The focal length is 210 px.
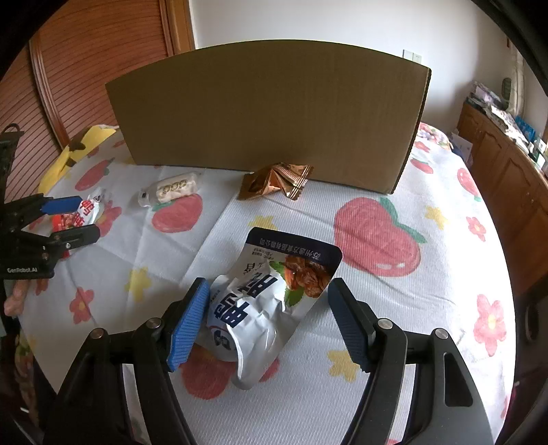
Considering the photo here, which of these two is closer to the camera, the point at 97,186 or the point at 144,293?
the point at 144,293

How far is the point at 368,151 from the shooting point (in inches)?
5.84

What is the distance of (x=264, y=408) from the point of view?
79 mm

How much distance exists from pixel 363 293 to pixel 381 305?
0.048 feet

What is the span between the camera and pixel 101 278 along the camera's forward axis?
5.07 inches

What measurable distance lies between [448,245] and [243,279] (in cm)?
17.4

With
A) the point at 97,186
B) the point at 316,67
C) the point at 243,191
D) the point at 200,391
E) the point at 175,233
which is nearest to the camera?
the point at 200,391

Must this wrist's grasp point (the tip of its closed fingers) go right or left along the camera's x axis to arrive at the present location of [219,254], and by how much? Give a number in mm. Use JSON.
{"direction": "left", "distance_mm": 35}

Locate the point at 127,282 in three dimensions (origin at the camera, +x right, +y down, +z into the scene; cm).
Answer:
(-10.4, 4.1, 12.7)

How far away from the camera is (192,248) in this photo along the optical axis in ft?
0.481

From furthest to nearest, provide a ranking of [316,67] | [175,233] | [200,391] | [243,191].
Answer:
[243,191], [175,233], [316,67], [200,391]

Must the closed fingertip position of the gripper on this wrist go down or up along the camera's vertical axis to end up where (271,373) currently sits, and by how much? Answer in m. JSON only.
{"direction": "down", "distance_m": 0.041}

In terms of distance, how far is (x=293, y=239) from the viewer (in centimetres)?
12.1

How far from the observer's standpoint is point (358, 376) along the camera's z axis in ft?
0.285

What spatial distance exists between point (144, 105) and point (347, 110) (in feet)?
0.612

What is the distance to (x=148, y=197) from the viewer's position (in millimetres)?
175

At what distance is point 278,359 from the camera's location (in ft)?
0.320

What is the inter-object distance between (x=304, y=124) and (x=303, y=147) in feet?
0.072

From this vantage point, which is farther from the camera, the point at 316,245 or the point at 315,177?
the point at 315,177

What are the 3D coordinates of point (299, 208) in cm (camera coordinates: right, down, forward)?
(2.5, -1.5, 16.7)

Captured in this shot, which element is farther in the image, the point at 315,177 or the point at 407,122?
the point at 315,177

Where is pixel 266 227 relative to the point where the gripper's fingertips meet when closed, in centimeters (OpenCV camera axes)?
(-0.3, -3.6, 2.7)

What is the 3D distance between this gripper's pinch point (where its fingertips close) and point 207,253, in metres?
0.050

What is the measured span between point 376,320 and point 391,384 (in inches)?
1.35

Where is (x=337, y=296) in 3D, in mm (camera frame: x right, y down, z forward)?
(35, 35, 99)

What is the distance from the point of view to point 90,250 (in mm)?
147

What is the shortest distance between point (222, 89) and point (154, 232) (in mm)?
128
